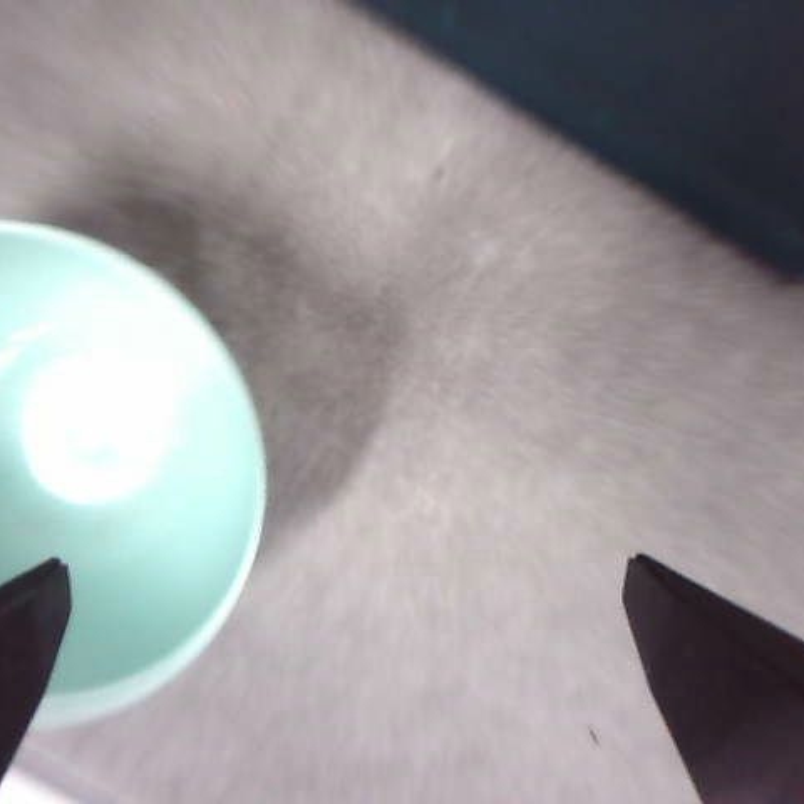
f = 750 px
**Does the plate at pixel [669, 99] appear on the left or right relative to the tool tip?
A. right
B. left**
A.

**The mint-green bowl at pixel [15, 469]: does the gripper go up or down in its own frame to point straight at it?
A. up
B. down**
B.

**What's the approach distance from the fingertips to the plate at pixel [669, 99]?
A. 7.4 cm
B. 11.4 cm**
B.

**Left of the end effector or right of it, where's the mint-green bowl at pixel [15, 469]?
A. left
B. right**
A.

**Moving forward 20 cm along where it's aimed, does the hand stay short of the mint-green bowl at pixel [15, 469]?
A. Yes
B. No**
B.

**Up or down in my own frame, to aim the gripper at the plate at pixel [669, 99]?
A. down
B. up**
B.

